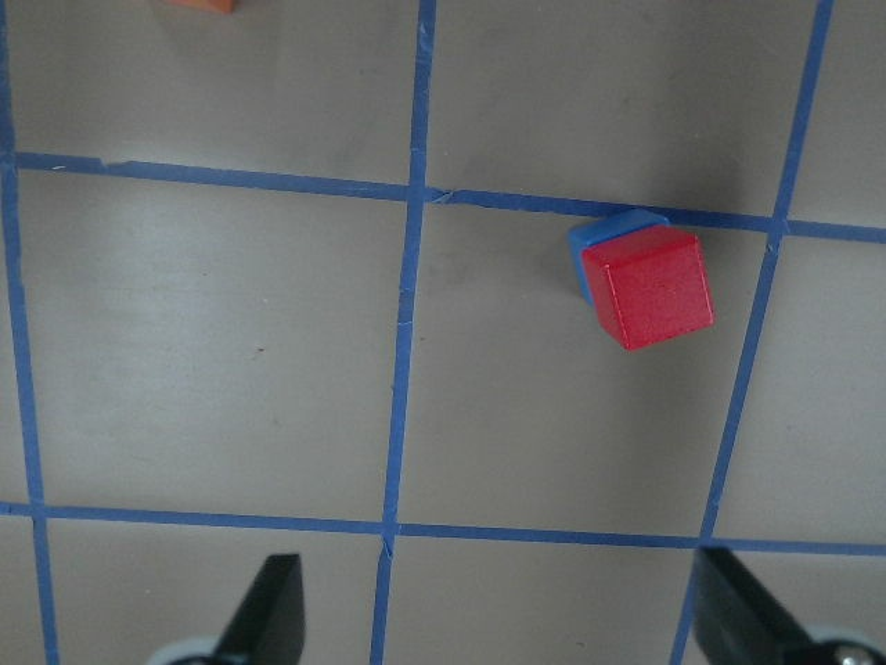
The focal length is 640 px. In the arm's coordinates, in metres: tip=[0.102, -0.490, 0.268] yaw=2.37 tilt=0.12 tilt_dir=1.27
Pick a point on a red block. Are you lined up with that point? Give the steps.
Red block: pixel (647, 277)
Going straight down, the gripper lands at: (441, 330)
Error right in the image: about 0.101 m
Error up in the image: about 0.045 m
Image right, in the arm's axes = (cos(yaw), sin(yaw)) = (cos(2.37), sin(2.37)) = (-0.717, 0.697)
Image up, in the arm's axes = (-sin(yaw), cos(yaw)) = (-0.697, -0.717)
Move = error right * image right + error up * image up = 0.101 * (-0.717, 0.697) + 0.045 * (-0.697, -0.717) = (-0.104, 0.038) m
Goal = tip + move = (0.102, -0.490) + (-0.104, 0.038) = (-0.002, -0.452) m
Distance to move = sqrt((-0.104)^2 + 0.038^2) = 0.111 m
Lined up (within 0.02 m)? 0.111 >= 0.02, so no
